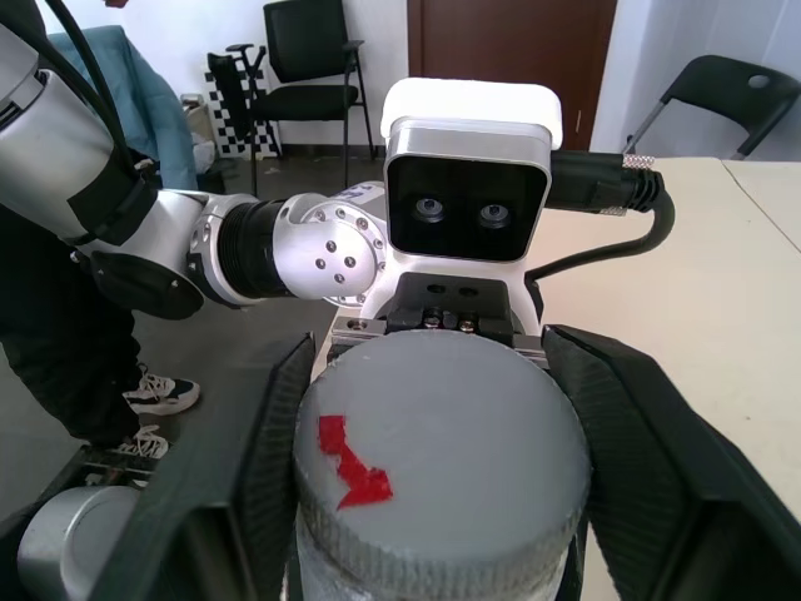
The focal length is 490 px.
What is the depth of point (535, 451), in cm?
7.3
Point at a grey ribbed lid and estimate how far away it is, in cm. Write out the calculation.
Location: (473, 435)
Endpoints: (295, 461), (590, 468)
Apparent size = √((590 − 295)² + (468 − 461)²) = 295 px
True size ≈ 4.4 cm
Depth = focal length × true size ÷ apparent size = 490 × 4.4 ÷ 295 = 7.3 cm
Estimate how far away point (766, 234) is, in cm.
46.3
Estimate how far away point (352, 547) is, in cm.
6.4
